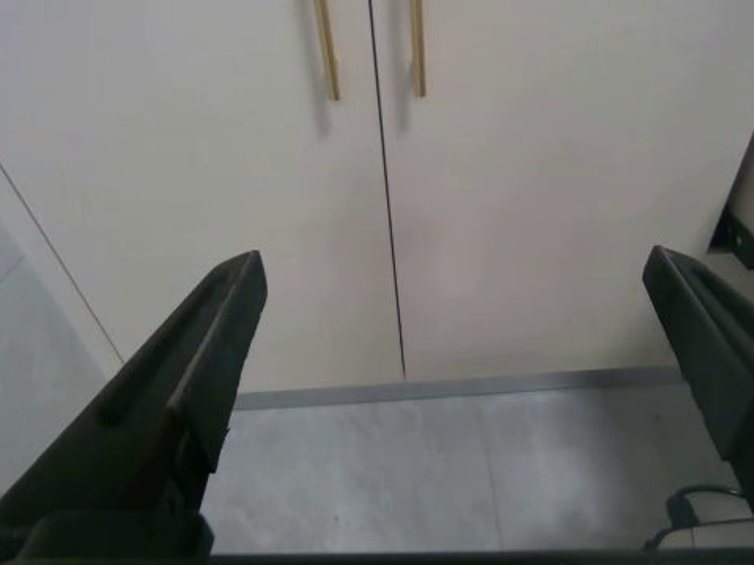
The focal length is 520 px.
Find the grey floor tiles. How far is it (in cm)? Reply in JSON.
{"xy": [438, 471], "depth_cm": 81.4}
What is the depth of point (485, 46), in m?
0.497
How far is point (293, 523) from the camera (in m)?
0.761
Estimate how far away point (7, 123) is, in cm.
51.7
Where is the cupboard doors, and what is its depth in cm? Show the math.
Position in the image: (550, 188)
Opposite edges: (389, 189), (728, 189)
Span in the image = 728 - 389 = 339 px
Real span: about 40.7 cm
Depth = focal length * real span / span in the image = 520 * 40.7 / 339 = 62.4 cm
